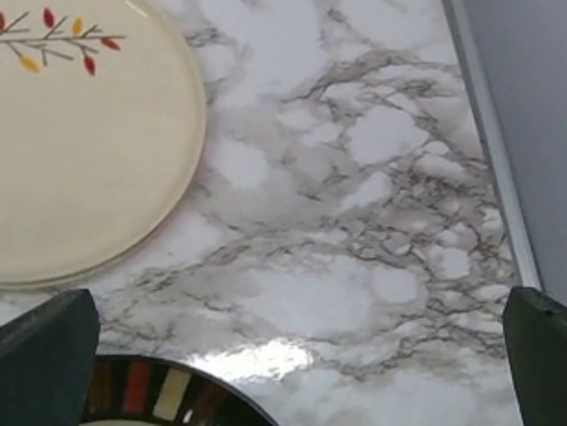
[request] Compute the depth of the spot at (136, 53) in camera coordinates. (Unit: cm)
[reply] 45.3 cm
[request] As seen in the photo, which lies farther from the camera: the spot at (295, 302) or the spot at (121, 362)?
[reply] the spot at (295, 302)
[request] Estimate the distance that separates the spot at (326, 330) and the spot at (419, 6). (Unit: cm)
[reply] 25.0 cm
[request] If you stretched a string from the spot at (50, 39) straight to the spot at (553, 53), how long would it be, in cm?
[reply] 32.2 cm
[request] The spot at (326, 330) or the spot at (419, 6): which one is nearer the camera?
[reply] the spot at (326, 330)
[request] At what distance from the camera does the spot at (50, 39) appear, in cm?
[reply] 44.5 cm
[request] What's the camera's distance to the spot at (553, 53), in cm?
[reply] 46.8 cm
